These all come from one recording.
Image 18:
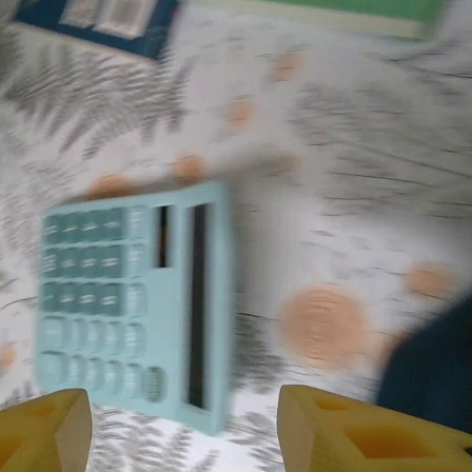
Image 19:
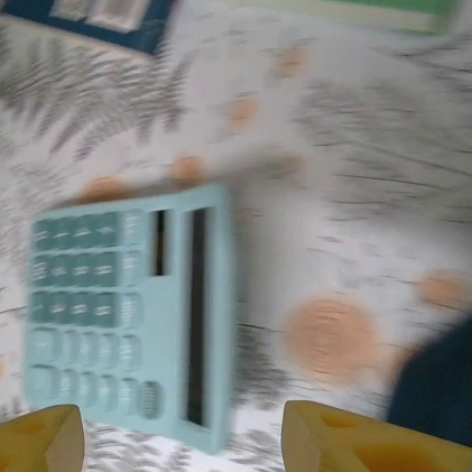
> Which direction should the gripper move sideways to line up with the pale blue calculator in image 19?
left
